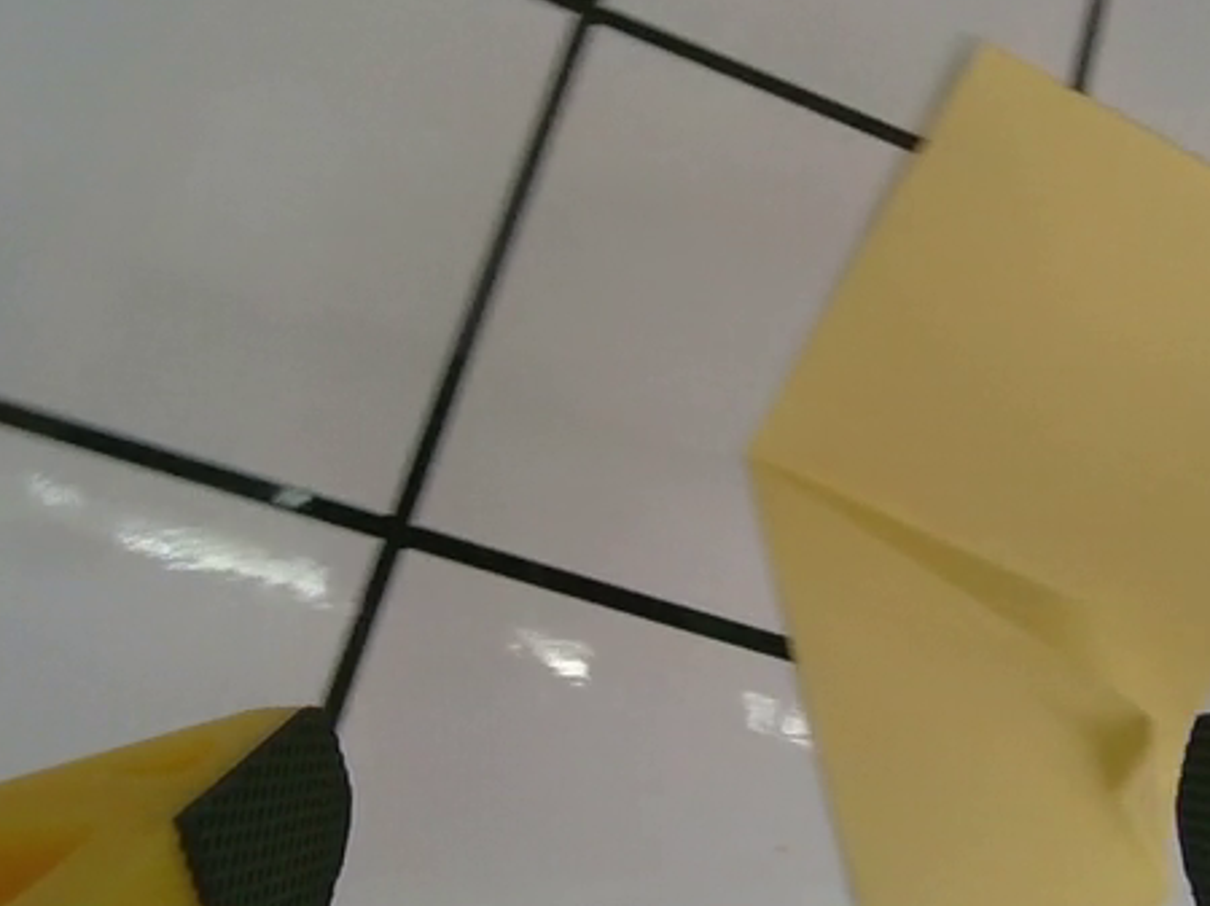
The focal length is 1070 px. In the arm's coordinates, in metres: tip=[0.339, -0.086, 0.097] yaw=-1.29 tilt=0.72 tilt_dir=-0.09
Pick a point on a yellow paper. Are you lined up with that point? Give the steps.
Yellow paper: pixel (1031, 453)
Where the gripper would land if it went straight down: (598, 679)
Offset right in the picture: about 0.083 m
Offset up in the picture: about 0.040 m
Picture right, in the arm's axes = (cos(yaw), sin(yaw)) = (cos(-1.29), sin(-1.29)) = (0.277, -0.961)
Picture up, in the arm's axes = (-sin(yaw), cos(yaw)) = (0.961, 0.277)
Move = offset right * picture right + offset up * picture up = 0.083 * (0.277, -0.961) + 0.040 * (0.961, 0.277) = (0.061, -0.069) m
Target = tip + move = (0.339, -0.086) + (0.061, -0.069) = (0.400, -0.155) m
Length of the move = sqrt(0.061^2 + (-0.069)^2) = 0.092 m
Lined up (within 0.02 m)? 0.092 >= 0.02, so no
